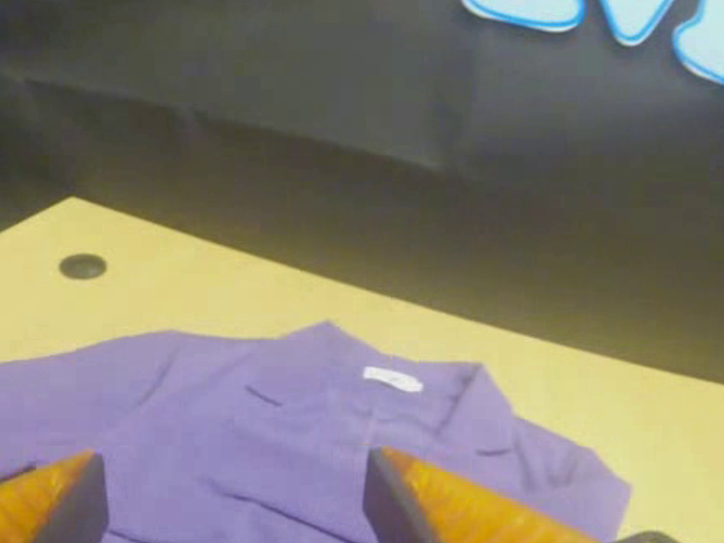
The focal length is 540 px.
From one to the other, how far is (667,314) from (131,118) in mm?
683

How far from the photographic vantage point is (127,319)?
18.31 inches

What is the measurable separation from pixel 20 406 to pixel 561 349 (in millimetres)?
537

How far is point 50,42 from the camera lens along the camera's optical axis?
540mm

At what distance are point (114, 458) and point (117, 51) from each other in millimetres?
511

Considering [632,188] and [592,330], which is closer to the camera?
[632,188]

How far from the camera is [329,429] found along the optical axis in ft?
1.33

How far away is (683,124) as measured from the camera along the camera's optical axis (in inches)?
16.82

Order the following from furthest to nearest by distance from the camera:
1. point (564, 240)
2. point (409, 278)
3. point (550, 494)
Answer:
point (409, 278) → point (564, 240) → point (550, 494)

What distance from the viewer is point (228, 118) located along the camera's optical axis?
54.3 cm

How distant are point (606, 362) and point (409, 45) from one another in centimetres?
44.0

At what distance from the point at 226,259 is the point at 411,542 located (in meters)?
0.53

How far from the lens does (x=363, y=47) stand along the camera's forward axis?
0.48 meters

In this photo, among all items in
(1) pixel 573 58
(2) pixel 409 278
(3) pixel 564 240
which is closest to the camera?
(1) pixel 573 58

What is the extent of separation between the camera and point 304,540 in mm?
293

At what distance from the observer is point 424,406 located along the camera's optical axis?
0.45 metres

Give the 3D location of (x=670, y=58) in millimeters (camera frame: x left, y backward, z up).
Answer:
(-305, -400, 210)

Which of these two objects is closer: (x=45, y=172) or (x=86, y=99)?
(x=86, y=99)

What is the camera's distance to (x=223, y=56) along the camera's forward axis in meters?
0.51

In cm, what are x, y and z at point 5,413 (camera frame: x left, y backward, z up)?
(25.2, -31.2, -12.6)

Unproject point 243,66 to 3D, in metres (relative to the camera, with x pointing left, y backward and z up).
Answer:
(0.118, -0.511, 0.245)

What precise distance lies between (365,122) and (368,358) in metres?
0.26

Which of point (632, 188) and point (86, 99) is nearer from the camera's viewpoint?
point (632, 188)
